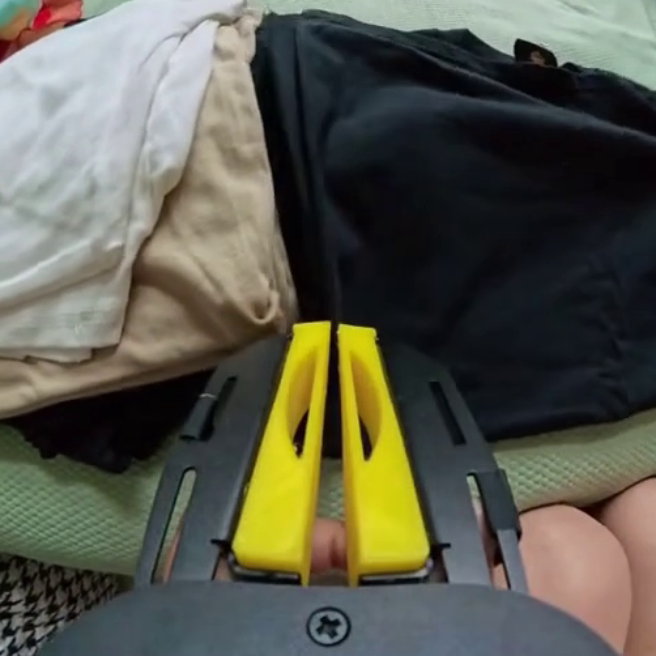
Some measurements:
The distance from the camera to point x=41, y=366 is 18.8 centimetres.
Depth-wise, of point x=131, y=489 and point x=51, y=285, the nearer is point x=51, y=285.
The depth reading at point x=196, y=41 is 19.5 centimetres.
